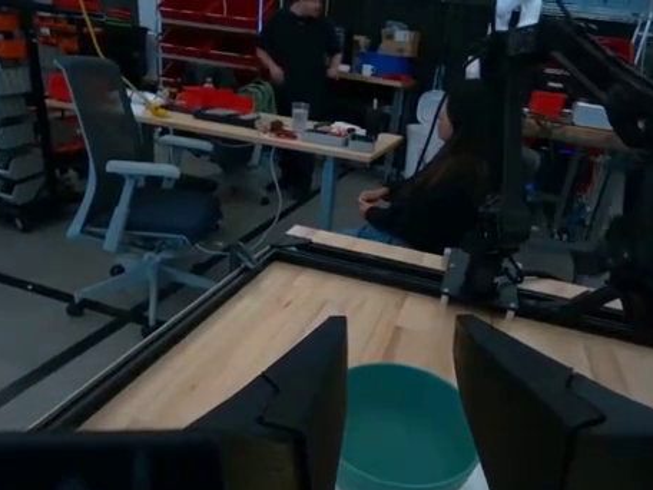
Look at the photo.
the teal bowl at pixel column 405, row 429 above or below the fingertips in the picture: below
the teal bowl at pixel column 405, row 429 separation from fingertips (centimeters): 38.4
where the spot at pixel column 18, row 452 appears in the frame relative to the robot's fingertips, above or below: below
